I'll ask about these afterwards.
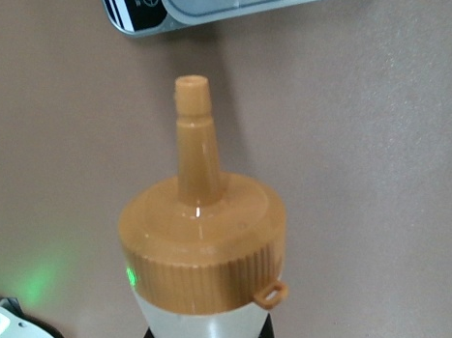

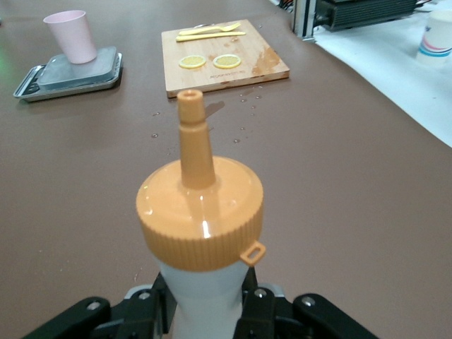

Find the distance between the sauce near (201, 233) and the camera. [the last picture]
Around 9.2cm.
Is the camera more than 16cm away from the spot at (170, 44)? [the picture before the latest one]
yep
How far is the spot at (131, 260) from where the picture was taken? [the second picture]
Approximately 28.8cm.
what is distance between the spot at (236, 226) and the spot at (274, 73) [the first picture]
Straight line: 21.9cm.
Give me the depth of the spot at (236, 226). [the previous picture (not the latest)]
Roughly 10.6cm from the viewpoint.
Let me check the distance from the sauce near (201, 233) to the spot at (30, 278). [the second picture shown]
About 28.8cm.
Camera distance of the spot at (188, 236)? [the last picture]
9.1cm or so.
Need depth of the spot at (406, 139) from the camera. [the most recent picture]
Depth: 38.6cm.
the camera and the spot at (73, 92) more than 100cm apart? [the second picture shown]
nope
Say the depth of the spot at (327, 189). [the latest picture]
33.3cm from the camera.
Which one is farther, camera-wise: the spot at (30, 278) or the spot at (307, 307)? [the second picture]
The spot at (30, 278) is the farther one.
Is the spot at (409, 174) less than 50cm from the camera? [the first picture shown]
yep
